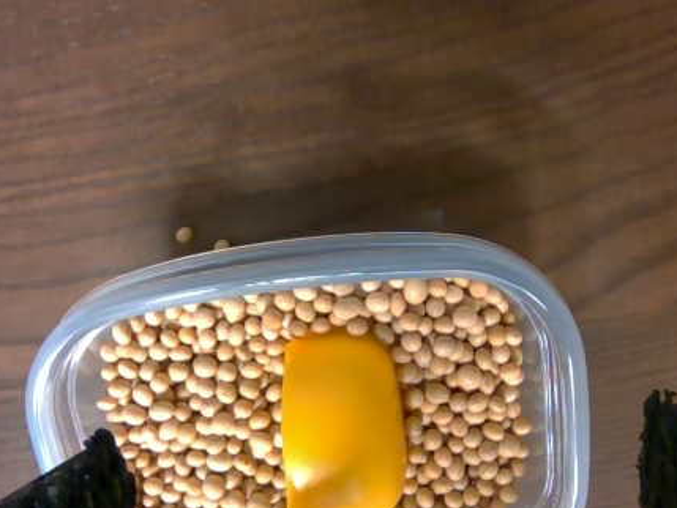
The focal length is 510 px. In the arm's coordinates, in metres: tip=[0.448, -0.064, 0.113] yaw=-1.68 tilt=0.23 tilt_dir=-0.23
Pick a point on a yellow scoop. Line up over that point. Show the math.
Yellow scoop: pixel (344, 439)
Where the gripper would land: (360, 352)
Offset right in the image: about -0.005 m
Offset up in the image: about -0.026 m
Image right, in the arm's axes = (cos(yaw), sin(yaw)) = (cos(-1.68), sin(-1.68)) = (-0.109, -0.994)
Image up, in the arm's axes = (-sin(yaw), cos(yaw)) = (0.994, -0.109)
Move = offset right * image right + offset up * image up = -0.005 * (-0.109, -0.994) + (-0.026) * (0.994, -0.109) = (-0.025, 0.008) m
New position = tip + move = (0.448, -0.064) + (-0.025, 0.008) = (0.423, -0.056) m
Distance to move = sqrt((-0.025)^2 + 0.008^2) = 0.026 m
Lined up before moving (within 0.02 m)? 0.026 >= 0.02, so no
